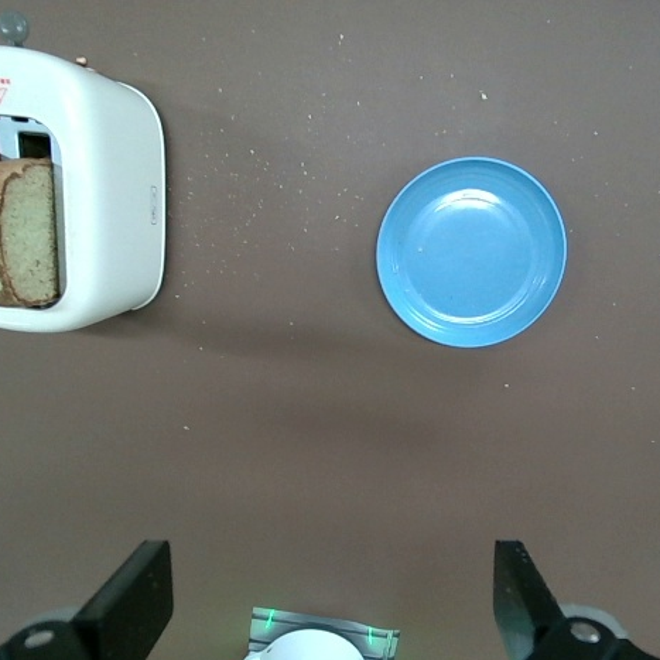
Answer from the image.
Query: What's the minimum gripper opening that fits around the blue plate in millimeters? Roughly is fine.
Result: 196
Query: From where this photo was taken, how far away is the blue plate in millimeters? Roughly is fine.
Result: 582
